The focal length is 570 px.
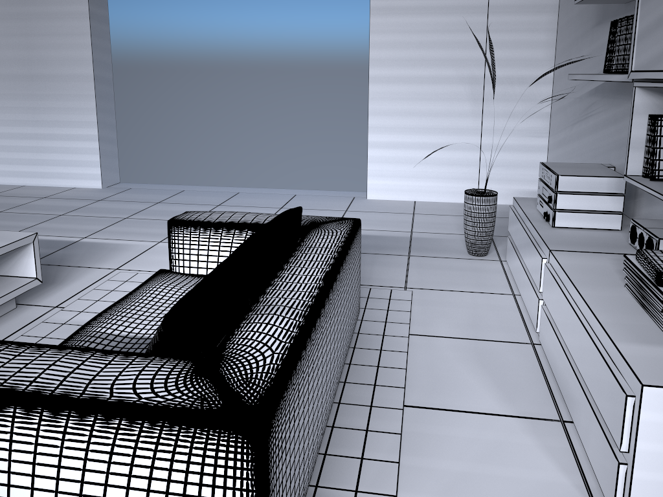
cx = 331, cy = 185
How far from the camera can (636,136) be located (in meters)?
2.35

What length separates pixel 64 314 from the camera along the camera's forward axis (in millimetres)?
2909

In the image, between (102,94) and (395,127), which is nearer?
(395,127)

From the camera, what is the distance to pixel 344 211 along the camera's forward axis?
5138 mm

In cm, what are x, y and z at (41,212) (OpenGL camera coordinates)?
(-257, -24, -504)

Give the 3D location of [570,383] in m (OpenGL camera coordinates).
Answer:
(0.85, -0.70, -2.02)

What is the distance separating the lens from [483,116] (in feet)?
17.4

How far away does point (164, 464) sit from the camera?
1167mm

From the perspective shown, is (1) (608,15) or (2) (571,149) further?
(2) (571,149)

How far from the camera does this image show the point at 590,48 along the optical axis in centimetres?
399

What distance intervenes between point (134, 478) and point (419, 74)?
4626 mm

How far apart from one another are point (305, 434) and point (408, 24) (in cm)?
439

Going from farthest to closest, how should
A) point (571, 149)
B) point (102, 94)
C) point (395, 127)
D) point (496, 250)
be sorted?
1. point (102, 94)
2. point (395, 127)
3. point (571, 149)
4. point (496, 250)

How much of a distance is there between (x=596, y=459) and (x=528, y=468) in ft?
0.69

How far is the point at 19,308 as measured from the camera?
2995 mm

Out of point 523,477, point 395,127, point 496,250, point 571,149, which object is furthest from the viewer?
point 395,127

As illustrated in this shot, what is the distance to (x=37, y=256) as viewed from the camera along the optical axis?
9.87 ft

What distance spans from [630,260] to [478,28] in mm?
3546

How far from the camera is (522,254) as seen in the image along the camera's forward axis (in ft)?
10.1

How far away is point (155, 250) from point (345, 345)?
2.16m

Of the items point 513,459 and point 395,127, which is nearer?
point 513,459

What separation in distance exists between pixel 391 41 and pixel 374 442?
13.4 ft

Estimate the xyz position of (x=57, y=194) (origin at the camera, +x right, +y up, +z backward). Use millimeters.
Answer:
(-2779, -95, -5798)
